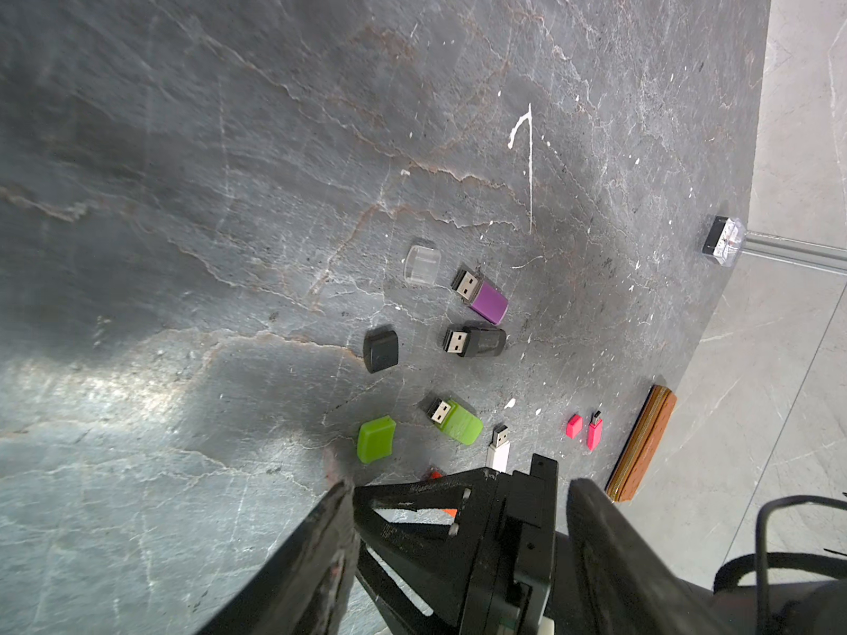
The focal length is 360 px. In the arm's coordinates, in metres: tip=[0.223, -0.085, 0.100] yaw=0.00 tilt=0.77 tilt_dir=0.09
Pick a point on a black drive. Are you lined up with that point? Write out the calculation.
Black drive: pixel (473, 340)
Where the gripper would land if lowered vertically: (321, 366)
Offset right in the picture ≈ 0.084 m
Offset up in the picture ≈ -0.017 m, after correcting for the viewing angle (in raw pixels, the point is above the landing spot)
Picture right, in the arm's axes = (cos(yaw), sin(yaw)) = (cos(0.00), sin(0.00)) = (1.000, 0.000)
Picture up, in the arm's axes = (-sin(yaw), cos(yaw)) = (0.000, 1.000)
Move = offset right × picture right + offset up × picture up = 0.084 × (1.000, 0.000) + (-0.017) × (0.000, 1.000) = (0.084, -0.017) m
New position = tip + move = (0.223, -0.085) + (0.084, -0.017) = (0.307, -0.102) m
Distance to move = √(0.084² + (-0.017)²) = 0.086 m
Lined up (within 0.02 m)? 0.086 ≥ 0.02, so no
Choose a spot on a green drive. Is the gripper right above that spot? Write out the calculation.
Green drive: pixel (454, 421)
Where the gripper would land if lowered vertically: (321, 366)
Offset right in the picture ≈ 0.070 m
Offset up in the picture ≈ -0.066 m
Picture right, in the arm's axes = (cos(yaw), sin(yaw)) = (cos(0.00), sin(0.00)) = (1.000, 0.000)
Picture up, in the arm's axes = (-sin(yaw), cos(yaw)) = (0.000, 1.000)
Move = offset right × picture right + offset up × picture up = 0.070 × (1.000, 0.000) + (-0.066) × (0.000, 1.000) = (0.070, -0.066) m
New position = tip + move = (0.223, -0.085) + (0.070, -0.066) = (0.293, -0.151) m
Distance to move = √(0.070² + (-0.066)²) = 0.096 m
Lined up (within 0.02 m)? 0.096 ≥ 0.02, so no
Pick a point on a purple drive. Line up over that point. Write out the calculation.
Purple drive: pixel (487, 299)
Where the gripper would land if lowered vertically: (321, 366)
Offset right in the picture ≈ 0.095 m
Offset up in the picture ≈ 0.004 m
Picture right, in the arm's axes = (cos(yaw), sin(yaw)) = (cos(0.00), sin(0.00)) = (1.000, 0.000)
Picture up, in the arm's axes = (-sin(yaw), cos(yaw)) = (0.000, 1.000)
Move = offset right × picture right + offset up × picture up = 0.095 × (1.000, 0.000) + 0.004 × (0.000, 1.000) = (0.095, 0.004) m
New position = tip + move = (0.223, -0.085) + (0.095, 0.004) = (0.318, -0.081) m
Distance to move = √(0.095² + 0.004²) = 0.095 m
Lined up already (within 0.02 m)? 0.095 ≥ 0.02, so no
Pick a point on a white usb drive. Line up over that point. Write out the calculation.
White usb drive: pixel (499, 455)
Where the gripper would land if lowered vertically: (321, 366)
Offset right in the picture ≈ 0.121 m
Offset up in the picture ≈ -0.130 m
Picture right, in the arm's axes = (cos(yaw), sin(yaw)) = (cos(0.00), sin(0.00)) = (1.000, 0.000)
Picture up, in the arm's axes = (-sin(yaw), cos(yaw)) = (0.000, 1.000)
Move = offset right × picture right + offset up × picture up = 0.121 × (1.000, 0.000) + (-0.130) × (0.000, 1.000) = (0.121, -0.130) m
New position = tip + move = (0.223, -0.085) + (0.121, -0.130) = (0.344, -0.215) m
Distance to move = √(0.121² + (-0.130)²) = 0.178 m
Lined up already (within 0.02 m)? 0.178 ≥ 0.02, so no
